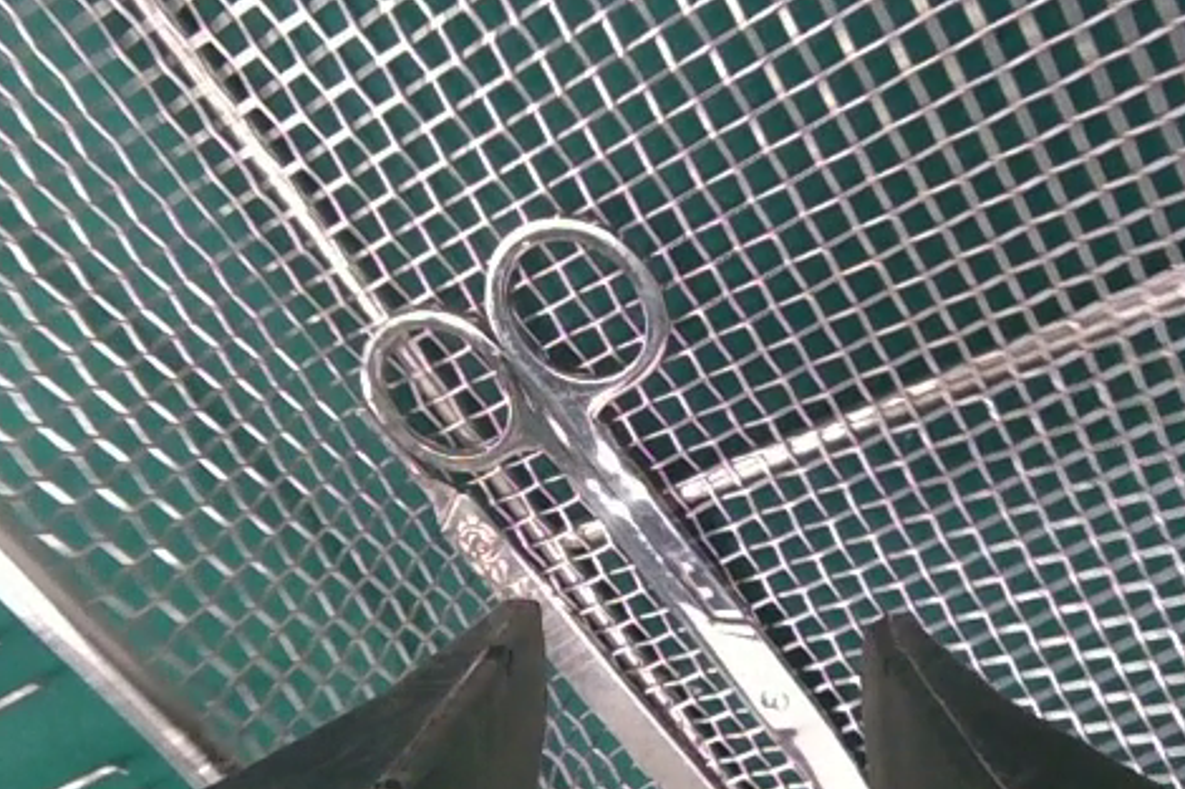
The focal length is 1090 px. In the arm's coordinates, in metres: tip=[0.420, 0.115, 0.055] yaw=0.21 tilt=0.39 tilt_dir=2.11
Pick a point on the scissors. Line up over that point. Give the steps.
Scissors: pixel (558, 399)
Going straight down, the gripper lands at: (728, 513)
Gap right in the picture ≈ -0.028 m
Gap up in the picture ≈ 0.019 m
Picture right, in the arm's axes = (cos(yaw), sin(yaw)) = (cos(0.21), sin(0.21)) = (0.978, 0.208)
Picture up, in the arm's axes = (-sin(yaw), cos(yaw)) = (-0.208, 0.978)
Move = gap right × picture right + gap up × picture up = -0.028 × (0.978, 0.208) + 0.019 × (-0.208, 0.978) = (-0.031, 0.013) m
Goal = tip + move = (0.420, 0.115) + (-0.031, 0.013) = (0.389, 0.128) m
Length of the move = √((-0.031)² + 0.013²) = 0.034 m
Already lined up (within 0.02 m)? 0.034 ≥ 0.02, so no
